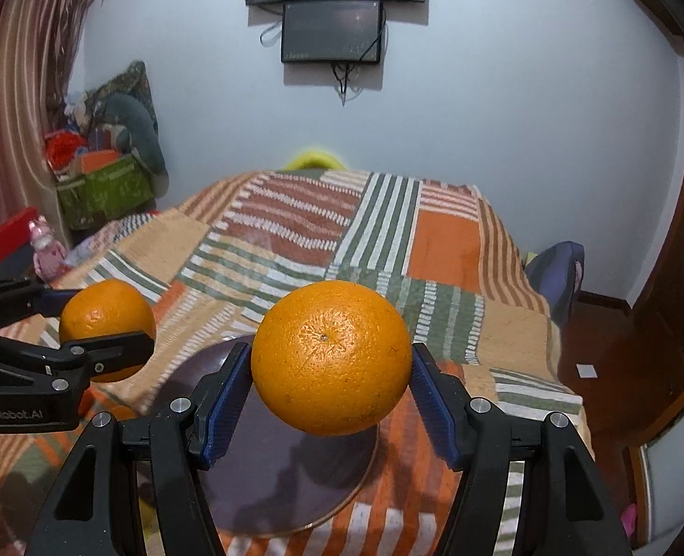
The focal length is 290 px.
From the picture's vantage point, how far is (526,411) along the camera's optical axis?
0.218 metres

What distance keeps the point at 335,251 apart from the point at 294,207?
0.110 meters

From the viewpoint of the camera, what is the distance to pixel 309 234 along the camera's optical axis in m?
0.442

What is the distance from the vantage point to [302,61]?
2.916 ft

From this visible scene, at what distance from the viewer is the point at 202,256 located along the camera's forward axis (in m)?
0.389

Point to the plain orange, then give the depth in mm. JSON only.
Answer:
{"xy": [331, 358], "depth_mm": 92}

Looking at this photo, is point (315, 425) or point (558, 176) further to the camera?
point (558, 176)

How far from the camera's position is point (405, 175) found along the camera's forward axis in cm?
116.4

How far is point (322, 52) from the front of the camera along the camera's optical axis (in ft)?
2.780

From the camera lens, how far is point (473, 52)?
0.794 m

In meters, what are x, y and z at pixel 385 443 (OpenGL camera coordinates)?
(0.036, -0.132, -0.202)

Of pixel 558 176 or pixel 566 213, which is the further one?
pixel 566 213

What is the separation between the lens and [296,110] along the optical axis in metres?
1.070

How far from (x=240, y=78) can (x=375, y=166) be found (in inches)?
28.93

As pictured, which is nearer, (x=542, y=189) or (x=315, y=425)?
(x=315, y=425)

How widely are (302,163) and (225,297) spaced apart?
97.6 cm

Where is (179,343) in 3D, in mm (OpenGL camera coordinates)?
(-179, -73, -276)

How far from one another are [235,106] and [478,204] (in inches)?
44.53
